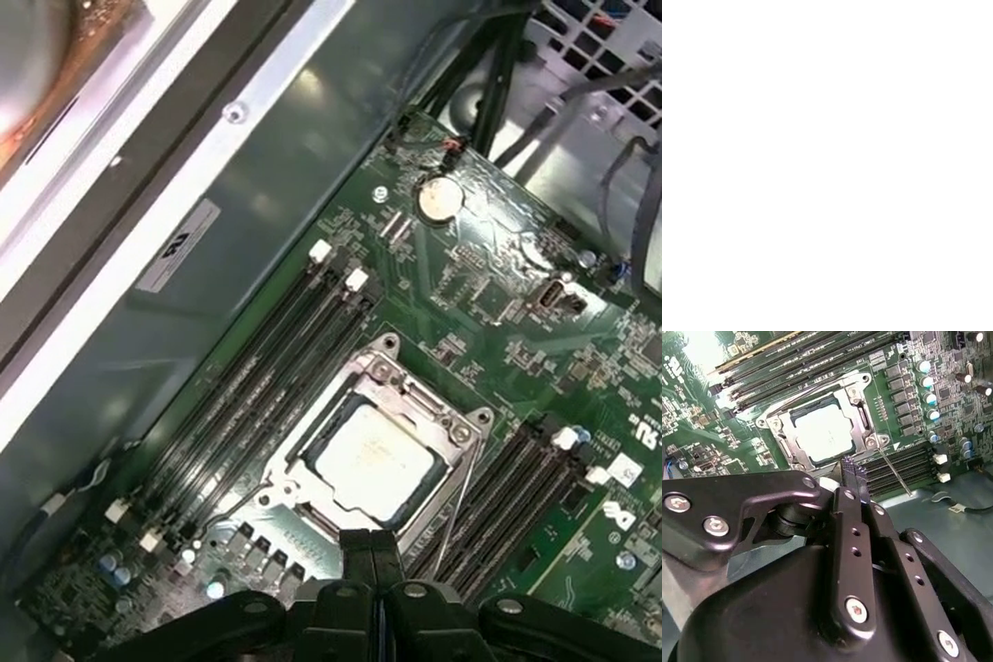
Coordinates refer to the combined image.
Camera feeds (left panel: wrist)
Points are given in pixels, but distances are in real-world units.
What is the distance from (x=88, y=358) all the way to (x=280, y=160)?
82 mm

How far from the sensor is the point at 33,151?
0.286 metres

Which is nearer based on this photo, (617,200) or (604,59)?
(604,59)

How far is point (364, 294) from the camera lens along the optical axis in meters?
0.242

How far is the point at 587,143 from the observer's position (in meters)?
0.268

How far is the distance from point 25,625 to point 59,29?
0.278m

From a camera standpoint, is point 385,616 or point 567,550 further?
point 567,550

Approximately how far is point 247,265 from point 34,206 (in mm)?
143

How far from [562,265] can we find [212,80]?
0.197 metres

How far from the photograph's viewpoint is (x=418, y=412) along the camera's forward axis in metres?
0.247

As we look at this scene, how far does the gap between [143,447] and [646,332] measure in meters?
0.241

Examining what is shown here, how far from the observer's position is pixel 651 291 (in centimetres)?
24.0

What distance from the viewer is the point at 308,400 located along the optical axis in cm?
25.5

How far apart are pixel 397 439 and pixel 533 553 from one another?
77 mm

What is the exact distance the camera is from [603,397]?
25.1cm

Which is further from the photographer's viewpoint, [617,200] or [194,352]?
[617,200]

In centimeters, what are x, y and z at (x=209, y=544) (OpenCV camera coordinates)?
(-5.7, 10.0, 25.6)

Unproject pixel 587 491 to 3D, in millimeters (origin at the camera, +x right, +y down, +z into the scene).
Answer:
(117, 74, 248)

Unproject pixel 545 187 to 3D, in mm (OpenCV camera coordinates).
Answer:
(106, -70, 268)

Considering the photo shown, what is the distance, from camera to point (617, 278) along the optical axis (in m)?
0.239

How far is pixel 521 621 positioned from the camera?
0.332 ft

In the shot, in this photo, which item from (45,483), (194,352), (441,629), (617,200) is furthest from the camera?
(617,200)

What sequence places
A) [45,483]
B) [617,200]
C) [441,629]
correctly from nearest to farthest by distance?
1. [441,629]
2. [45,483]
3. [617,200]
